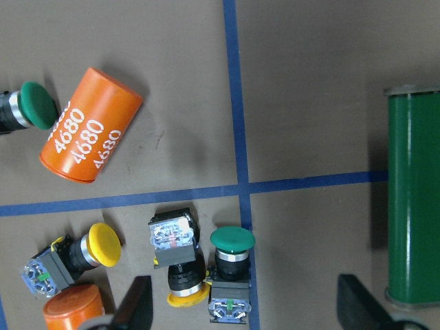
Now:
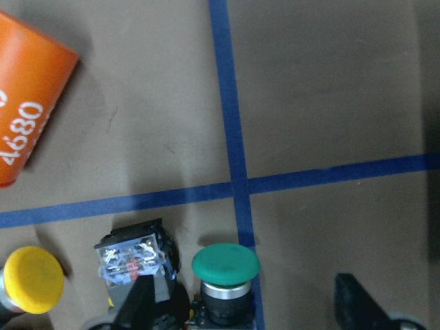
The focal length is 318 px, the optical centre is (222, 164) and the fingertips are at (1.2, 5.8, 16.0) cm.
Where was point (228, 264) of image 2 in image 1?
[234, 238]
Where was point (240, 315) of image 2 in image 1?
[241, 273]
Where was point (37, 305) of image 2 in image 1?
[109, 261]
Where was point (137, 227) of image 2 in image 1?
[175, 212]
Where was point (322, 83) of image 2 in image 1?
[302, 121]
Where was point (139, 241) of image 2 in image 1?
[177, 221]
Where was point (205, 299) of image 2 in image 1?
[218, 261]
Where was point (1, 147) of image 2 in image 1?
[95, 157]
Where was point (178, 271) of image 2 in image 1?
[199, 244]
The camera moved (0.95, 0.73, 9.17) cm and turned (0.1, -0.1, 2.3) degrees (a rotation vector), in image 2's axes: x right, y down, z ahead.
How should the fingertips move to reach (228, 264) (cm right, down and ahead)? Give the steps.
In image 1: (234, 238)
Lens distortion: small
Without the rotation = (234, 238) rotated by (-0.1, 0.1, -2.3) degrees = (238, 238)
Parallax in y = 238 − 264 = -26 px
Pixels from centre = 238 − 164 = 74 px
Depth = (focal length × move down − pixels from centre × move ahead) ÷ parallax = (318 × 0.73 − 74 × 9.17) ÷ (-26) = (232.14 − 678.58) ÷ (-26) = -446.44 ÷ (-26) = 17.2 cm
Right of the camera = (x − centre x) × depth ÷ focal length = (228 − 222) × 17.2 ÷ 318 = 0.3 cm
Down from the camera = (y − centre y) × depth ÷ focal length = (264 − 164) × 17.2 ÷ 318 = 5.4 cm
From the fingertips = (right, down, depth) − fingertips = (0.3, 5.4, 17.2) − (1.2, 5.8, 16.0) = (-0.9, -0.4, 1.2) cm
If I closed now, would that point be between the fingertips? maybe
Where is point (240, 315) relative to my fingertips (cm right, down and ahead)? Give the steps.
In image 1: (241, 273)
Lens distortion: small
Without the rotation = (241, 273) rotated by (-0.1, 0.1, -2.3) degrees = (246, 273)
Parallax in y = 273 − 315 = -42 px
Pixels from centre = 273 − 164 = 109 px
Depth = (focal length × move down − pixels from centre × move ahead) ÷ parallax = (318 × 0.73 − 109 × 9.17) ÷ (-42) = (232.14 − 999.53) ÷ (-42) = -767.39 ÷ (-42) = 18.3 cm
Right of the camera = (x − centre x) × depth ÷ focal length = (240 − 222) × 18.3 ÷ 318 = 1.0 cm
Down from the camera = (y − centre y) × depth ÷ focal length = (315 − 164) × 18.3 ÷ 318 = 8.7 cm
From the fingertips = (right, down, depth) − fingertips = (1.0, 8.7, 18.3) − (1.2, 5.8, 16.0) = (-0.2, 2.9, 2.3) cm
If I closed now, would that point be between the fingertips? no
